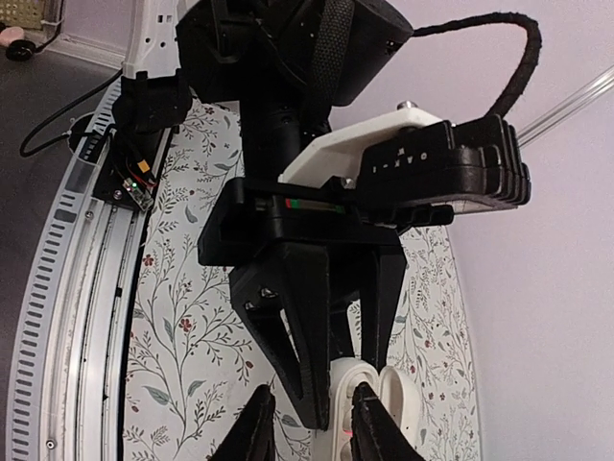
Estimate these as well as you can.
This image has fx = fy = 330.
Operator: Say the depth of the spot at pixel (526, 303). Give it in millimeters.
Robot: Around 611 millimeters.
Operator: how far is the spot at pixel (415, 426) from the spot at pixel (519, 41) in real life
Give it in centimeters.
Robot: Around 68.8 centimeters.
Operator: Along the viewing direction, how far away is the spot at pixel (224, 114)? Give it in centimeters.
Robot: Around 55.6 centimeters.
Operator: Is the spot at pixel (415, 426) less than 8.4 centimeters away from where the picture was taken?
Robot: Nope.
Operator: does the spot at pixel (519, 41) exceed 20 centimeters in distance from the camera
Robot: Yep.
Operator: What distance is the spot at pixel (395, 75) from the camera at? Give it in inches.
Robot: Around 22.8 inches.
